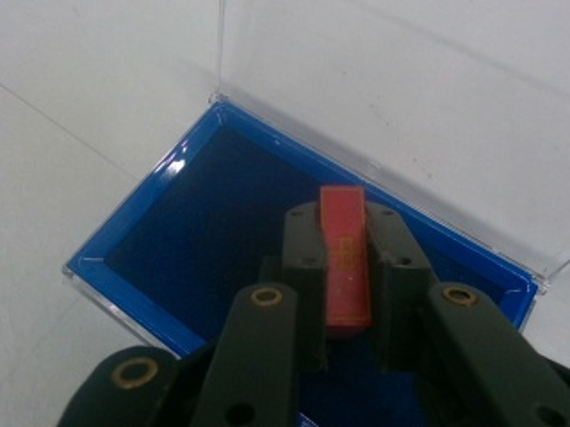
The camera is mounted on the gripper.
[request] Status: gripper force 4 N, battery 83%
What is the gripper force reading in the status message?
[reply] The gripper force is 4 N.
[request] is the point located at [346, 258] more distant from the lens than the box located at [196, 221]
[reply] no
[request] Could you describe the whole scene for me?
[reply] A dark gripper with brass-coloured rings at its joints holds a small red object between its fingers. Below it, an open case with a blue inside and a clear lid rests on a pale surface.
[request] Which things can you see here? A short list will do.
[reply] Gripper, red block, blue case, pale surface
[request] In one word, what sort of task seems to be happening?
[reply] Stamping
